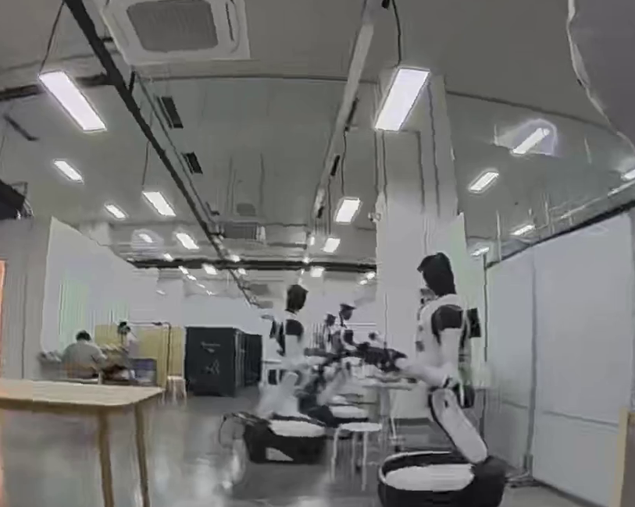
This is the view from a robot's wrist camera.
the spot at pixel column 130, row 293 depth value (feet): 27.3
the spot at pixel column 595, row 335 camera range (feet): 7.9
estimated depth of the spot at pixel column 298, row 12 (feet): 17.3
the spot at pixel column 12, row 40 depth (feet): 15.5
